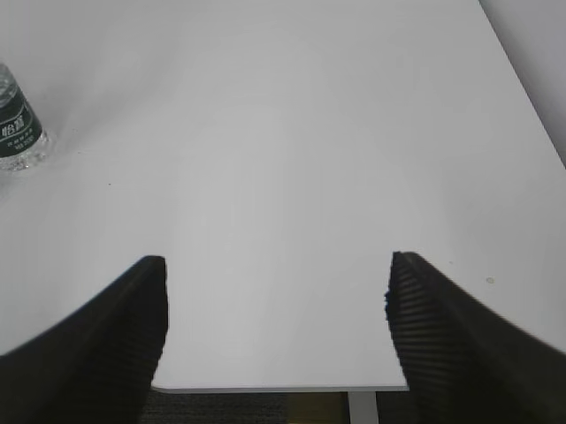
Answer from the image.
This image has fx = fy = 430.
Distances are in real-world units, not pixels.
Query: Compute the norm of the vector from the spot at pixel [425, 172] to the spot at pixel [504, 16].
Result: 0.339m
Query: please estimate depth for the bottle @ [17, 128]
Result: 0.406m
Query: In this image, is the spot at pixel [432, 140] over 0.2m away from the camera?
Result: yes
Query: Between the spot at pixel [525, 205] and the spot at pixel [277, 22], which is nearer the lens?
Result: the spot at pixel [525, 205]
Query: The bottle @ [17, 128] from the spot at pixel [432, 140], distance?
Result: 0.422m
